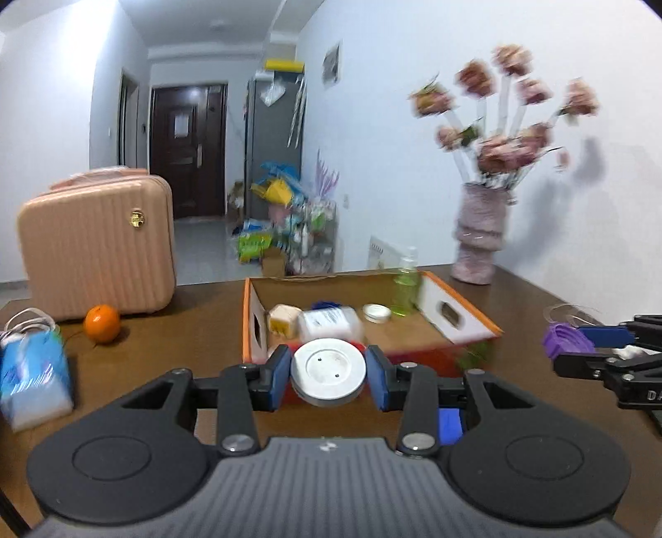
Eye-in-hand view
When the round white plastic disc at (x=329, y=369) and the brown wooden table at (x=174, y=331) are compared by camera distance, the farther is the brown wooden table.
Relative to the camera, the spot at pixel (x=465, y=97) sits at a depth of 90.6 cm.
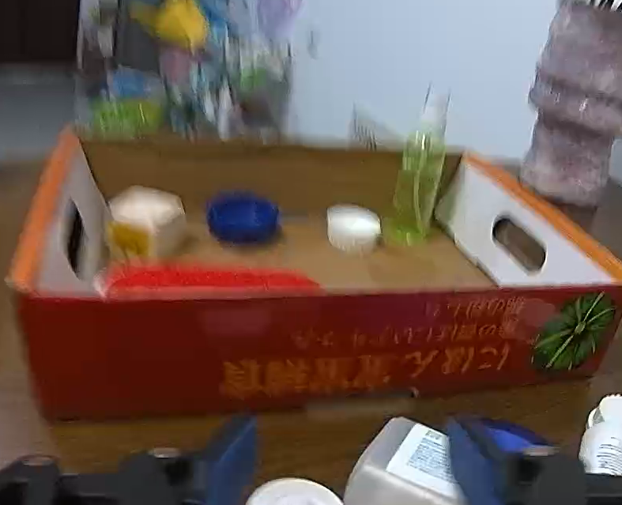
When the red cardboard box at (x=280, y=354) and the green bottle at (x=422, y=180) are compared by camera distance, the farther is the green bottle.
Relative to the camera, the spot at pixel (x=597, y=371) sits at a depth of 35.1 cm.
